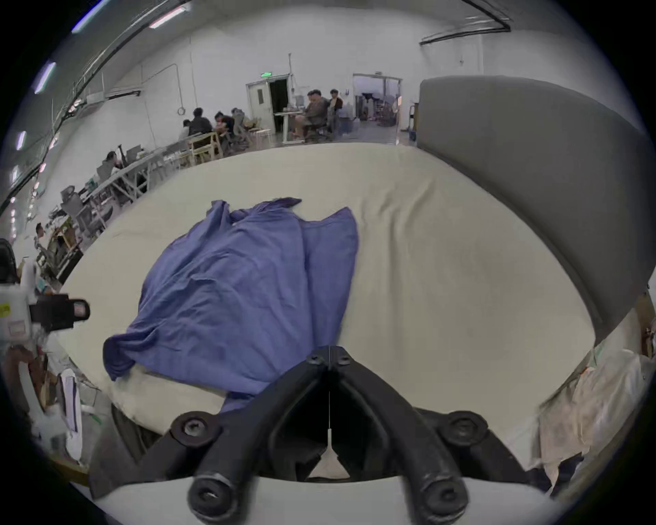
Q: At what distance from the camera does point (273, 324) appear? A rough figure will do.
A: 24 centimeters.
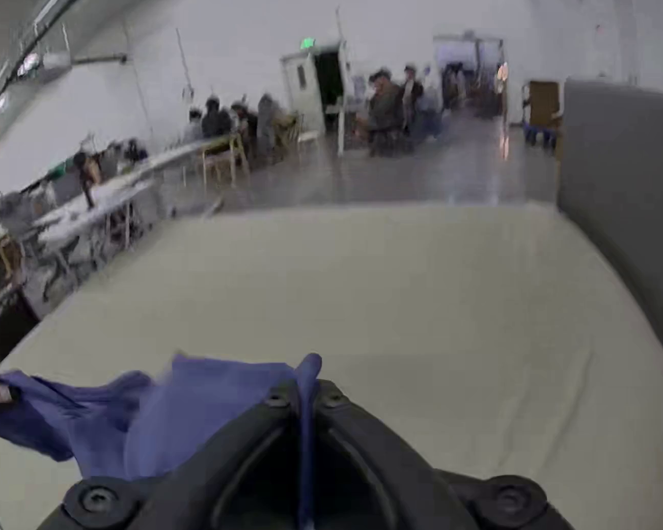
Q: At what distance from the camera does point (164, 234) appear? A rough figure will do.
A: 129 centimeters.
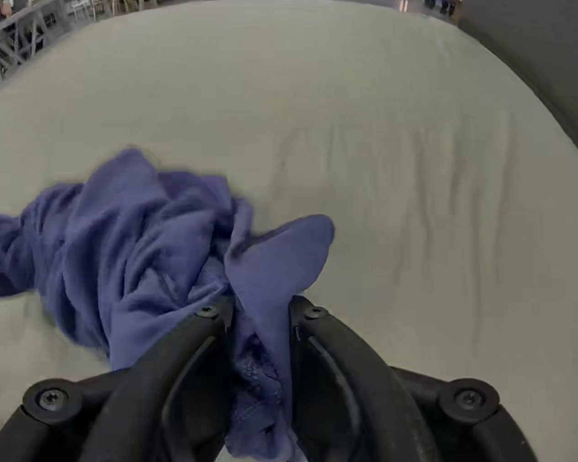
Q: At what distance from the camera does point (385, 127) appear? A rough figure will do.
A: 31 centimeters.
